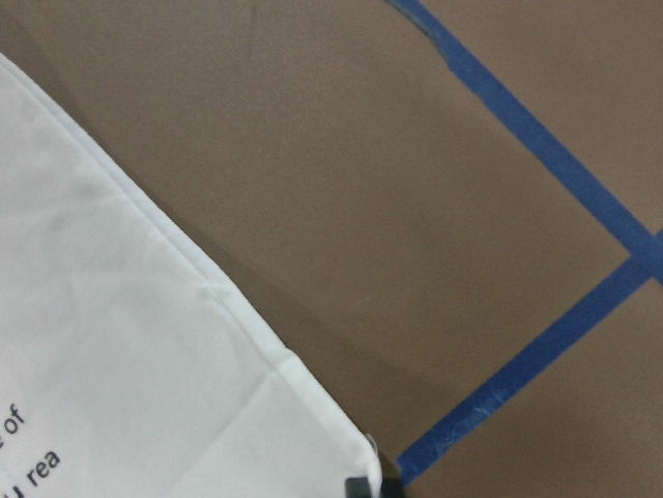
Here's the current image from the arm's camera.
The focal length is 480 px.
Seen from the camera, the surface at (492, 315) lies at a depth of 7 inches.
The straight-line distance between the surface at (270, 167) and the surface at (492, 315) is 4 inches.
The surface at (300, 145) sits 8 inches from the camera.
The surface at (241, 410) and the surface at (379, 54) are 6 inches apart.
